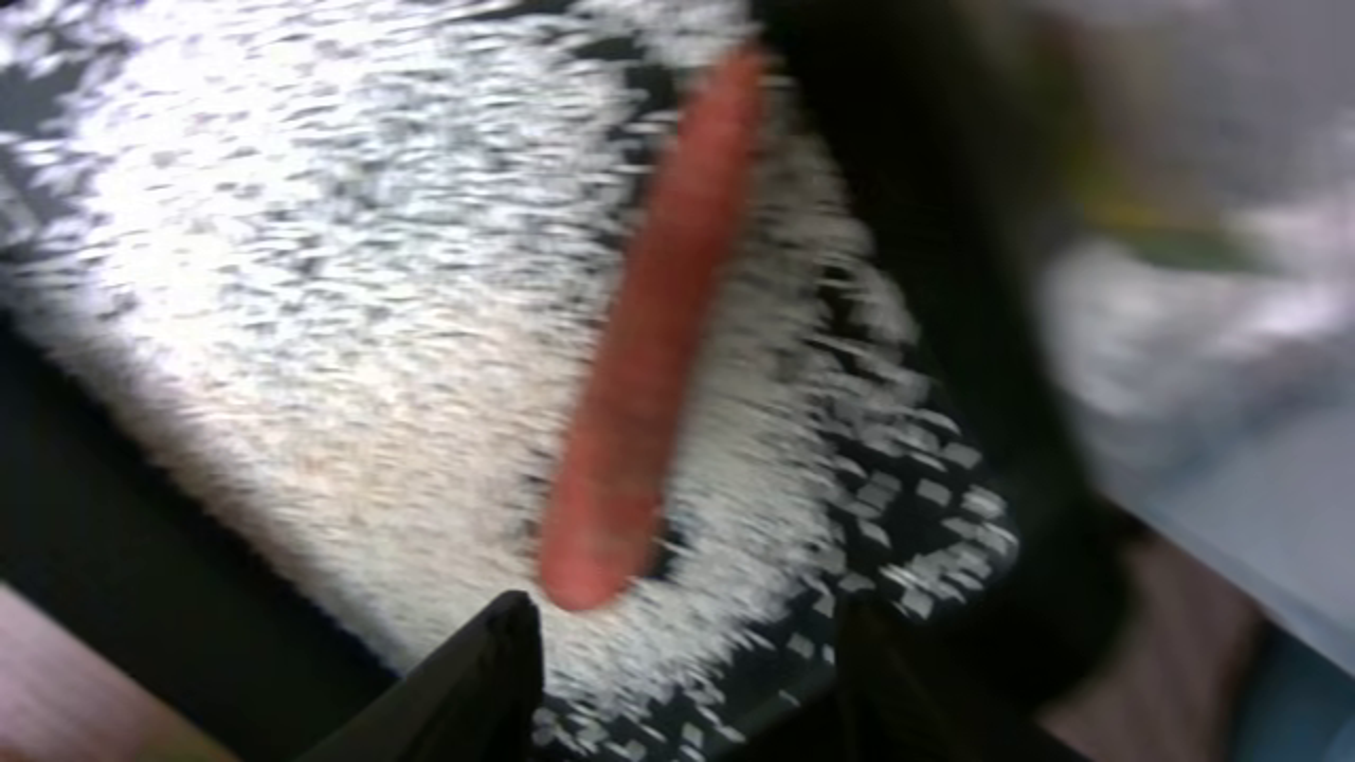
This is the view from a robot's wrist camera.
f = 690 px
Question: To pick up the orange carrot, how wide is it across, in centimeters? Leave out the unit.
Answer: 2.0

Question: how long the orange carrot in real life
In centimeters, please. Leave out the unit.
Answer: 12.3

